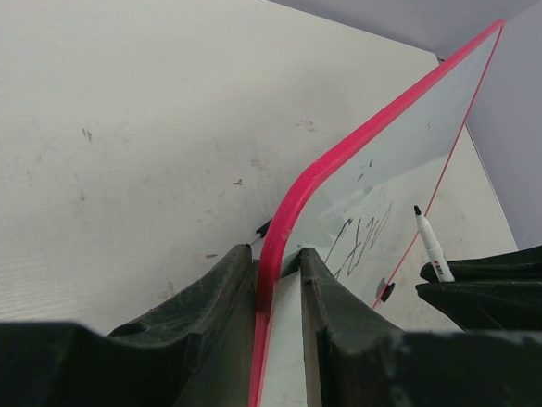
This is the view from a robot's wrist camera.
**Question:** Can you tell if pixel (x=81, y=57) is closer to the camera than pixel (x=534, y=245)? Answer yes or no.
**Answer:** Yes.

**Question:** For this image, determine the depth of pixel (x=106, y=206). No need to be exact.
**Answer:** Approx. 346 mm.

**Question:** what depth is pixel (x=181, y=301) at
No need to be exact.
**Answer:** Approx. 91 mm.

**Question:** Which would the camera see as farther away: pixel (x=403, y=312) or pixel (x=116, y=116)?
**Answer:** Pixel (x=403, y=312).

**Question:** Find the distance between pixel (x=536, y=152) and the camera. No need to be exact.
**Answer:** Approx. 836 mm.

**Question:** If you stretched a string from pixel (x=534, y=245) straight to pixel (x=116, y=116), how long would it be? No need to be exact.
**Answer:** Approx. 884 mm.

